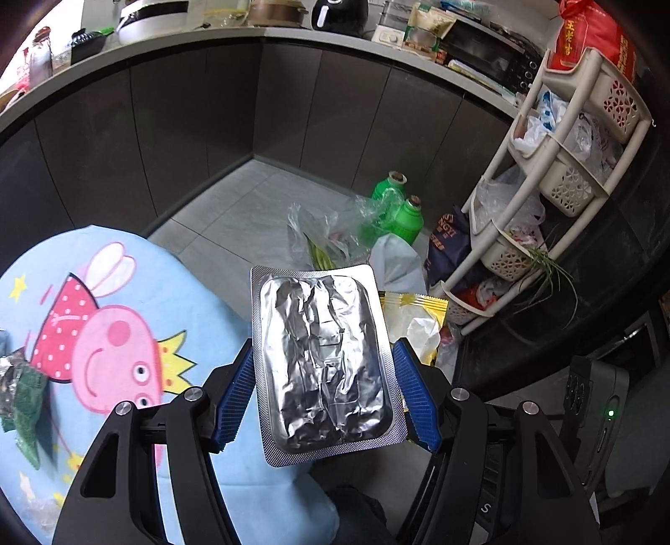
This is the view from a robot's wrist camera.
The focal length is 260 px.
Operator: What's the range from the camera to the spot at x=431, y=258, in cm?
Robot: 87 centimeters from the camera.
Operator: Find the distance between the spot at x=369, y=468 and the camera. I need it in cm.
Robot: Maybe 63 centimeters.
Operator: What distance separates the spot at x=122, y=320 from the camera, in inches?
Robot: Roughly 7 inches.
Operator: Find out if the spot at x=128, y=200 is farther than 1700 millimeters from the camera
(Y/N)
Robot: N
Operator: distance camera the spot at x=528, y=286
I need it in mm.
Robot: It's roughly 604 millimeters from the lens.
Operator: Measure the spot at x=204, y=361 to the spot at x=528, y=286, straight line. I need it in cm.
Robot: Looks like 82 centimeters.
